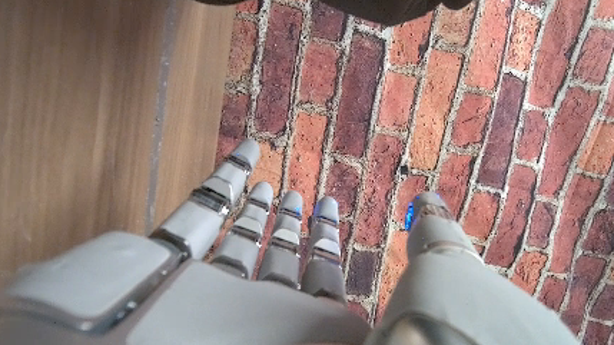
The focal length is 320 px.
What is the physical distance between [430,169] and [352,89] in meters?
0.193

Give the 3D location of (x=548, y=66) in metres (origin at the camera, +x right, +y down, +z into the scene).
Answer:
(0.426, -0.170, 0.579)

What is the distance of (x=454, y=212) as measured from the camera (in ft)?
1.945

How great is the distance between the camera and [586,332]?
66.3 cm

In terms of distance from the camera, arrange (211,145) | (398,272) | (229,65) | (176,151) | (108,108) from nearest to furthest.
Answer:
1. (108,108)
2. (176,151)
3. (211,145)
4. (229,65)
5. (398,272)

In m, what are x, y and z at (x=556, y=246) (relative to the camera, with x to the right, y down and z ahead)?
(0.500, 0.139, 0.625)

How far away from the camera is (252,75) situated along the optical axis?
1.750 ft

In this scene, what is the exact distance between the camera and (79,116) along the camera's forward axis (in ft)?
0.545

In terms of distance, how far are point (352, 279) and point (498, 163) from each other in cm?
33.3

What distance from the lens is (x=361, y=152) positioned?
0.565 meters

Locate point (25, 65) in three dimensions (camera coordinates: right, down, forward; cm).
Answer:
(-11.0, -3.8, 12.9)

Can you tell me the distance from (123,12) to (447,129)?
516mm

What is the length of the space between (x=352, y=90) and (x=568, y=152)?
427 millimetres

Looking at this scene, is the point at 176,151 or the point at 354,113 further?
the point at 354,113

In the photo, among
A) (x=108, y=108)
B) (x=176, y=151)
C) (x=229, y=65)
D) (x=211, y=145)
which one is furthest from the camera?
(x=229, y=65)

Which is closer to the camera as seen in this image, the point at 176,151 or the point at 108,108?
the point at 108,108

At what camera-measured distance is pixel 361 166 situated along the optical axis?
1.865 feet

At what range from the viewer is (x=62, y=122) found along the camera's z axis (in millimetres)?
153

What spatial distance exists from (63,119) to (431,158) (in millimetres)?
541

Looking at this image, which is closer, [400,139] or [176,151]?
[176,151]

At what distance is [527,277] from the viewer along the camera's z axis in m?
0.626

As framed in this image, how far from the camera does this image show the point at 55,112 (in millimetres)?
148

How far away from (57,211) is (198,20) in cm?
24.0
